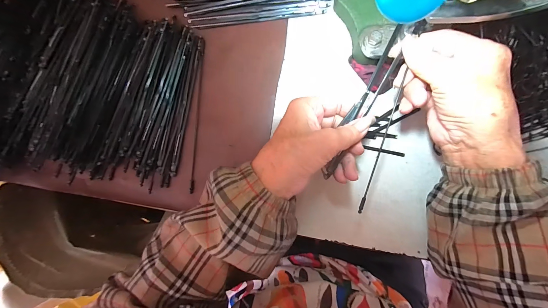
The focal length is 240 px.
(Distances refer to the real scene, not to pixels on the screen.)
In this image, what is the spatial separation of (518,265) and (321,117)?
194mm

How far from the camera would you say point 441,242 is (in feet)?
0.771

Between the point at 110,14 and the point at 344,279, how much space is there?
48.0cm

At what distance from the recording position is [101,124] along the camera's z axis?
302 millimetres

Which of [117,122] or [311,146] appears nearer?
[311,146]

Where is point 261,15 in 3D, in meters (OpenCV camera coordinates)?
(-0.016, -0.184, 0.315)

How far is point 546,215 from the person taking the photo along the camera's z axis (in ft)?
0.585

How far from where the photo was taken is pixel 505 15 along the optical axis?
185 millimetres

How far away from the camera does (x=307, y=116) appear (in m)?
0.221

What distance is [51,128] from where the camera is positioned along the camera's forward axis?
279 mm

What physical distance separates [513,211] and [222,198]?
223 millimetres

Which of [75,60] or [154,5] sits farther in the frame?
[154,5]

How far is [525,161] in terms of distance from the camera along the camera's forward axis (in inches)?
7.10

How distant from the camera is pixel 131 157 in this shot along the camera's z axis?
30.1cm

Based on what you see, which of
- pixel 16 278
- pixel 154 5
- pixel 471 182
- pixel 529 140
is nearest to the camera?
pixel 471 182

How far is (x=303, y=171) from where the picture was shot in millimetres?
202

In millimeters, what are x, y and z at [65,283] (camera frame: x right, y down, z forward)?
(-377, 235, 430)

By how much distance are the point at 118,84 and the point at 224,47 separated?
14.6 centimetres

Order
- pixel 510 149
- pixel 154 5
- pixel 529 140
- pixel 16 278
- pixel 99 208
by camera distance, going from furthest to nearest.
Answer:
pixel 99 208 → pixel 16 278 → pixel 154 5 → pixel 529 140 → pixel 510 149

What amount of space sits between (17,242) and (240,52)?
0.498 metres

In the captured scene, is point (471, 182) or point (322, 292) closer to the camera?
point (471, 182)

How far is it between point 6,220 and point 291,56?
535 mm

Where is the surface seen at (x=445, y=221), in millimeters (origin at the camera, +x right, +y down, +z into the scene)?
(162, 63, 224)
